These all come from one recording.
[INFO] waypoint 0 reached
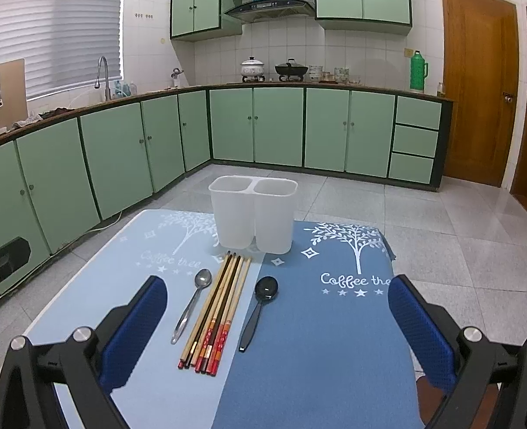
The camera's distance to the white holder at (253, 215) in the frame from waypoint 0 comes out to 1.6 ft.
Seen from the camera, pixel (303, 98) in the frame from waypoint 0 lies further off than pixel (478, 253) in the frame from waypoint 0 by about 2.7 ft.
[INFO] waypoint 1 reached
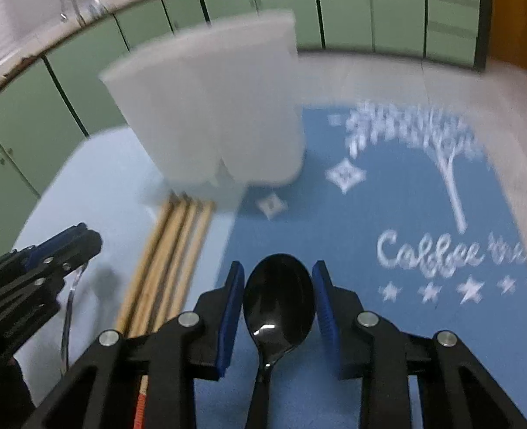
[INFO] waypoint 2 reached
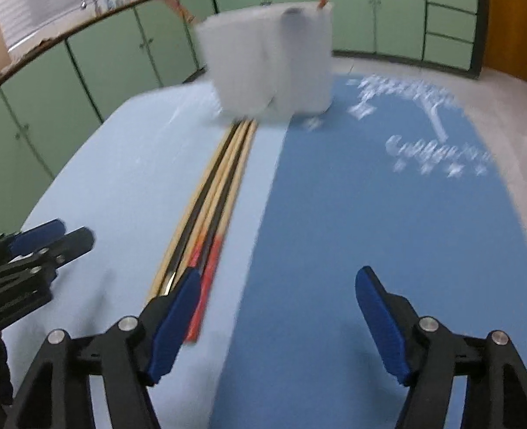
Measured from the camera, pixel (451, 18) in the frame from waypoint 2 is 3.6 ft away.
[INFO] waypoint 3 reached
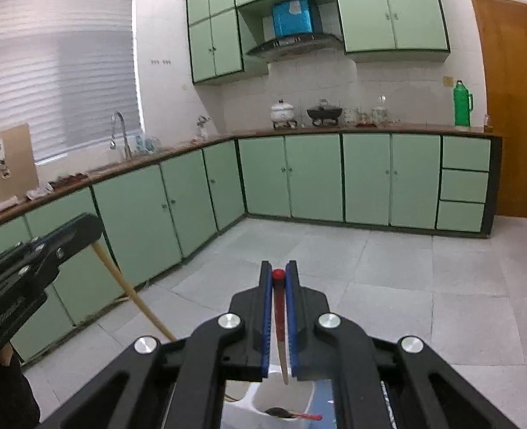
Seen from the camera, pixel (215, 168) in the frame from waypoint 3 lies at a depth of 6.9 ft.
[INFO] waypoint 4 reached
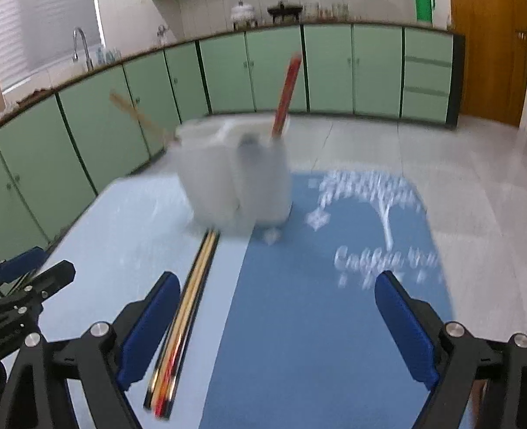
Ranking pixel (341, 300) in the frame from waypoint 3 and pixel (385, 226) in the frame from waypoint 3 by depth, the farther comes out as pixel (385, 226) in the frame from waypoint 3.
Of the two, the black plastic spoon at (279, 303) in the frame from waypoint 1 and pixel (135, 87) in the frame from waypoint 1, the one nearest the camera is the black plastic spoon at (279, 303) in the frame from waypoint 1.
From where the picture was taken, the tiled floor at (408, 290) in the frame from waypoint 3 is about 4.1 ft away.
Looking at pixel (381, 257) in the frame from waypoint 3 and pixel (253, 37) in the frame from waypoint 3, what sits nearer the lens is pixel (381, 257) in the frame from waypoint 3.
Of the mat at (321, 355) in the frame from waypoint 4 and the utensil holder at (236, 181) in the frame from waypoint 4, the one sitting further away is the utensil holder.
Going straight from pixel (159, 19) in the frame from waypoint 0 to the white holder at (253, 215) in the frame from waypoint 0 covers 9.0 ft.
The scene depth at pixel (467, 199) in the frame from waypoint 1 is 0.6 ft.
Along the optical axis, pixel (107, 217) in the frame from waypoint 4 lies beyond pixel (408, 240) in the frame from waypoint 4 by 0.4 ft.
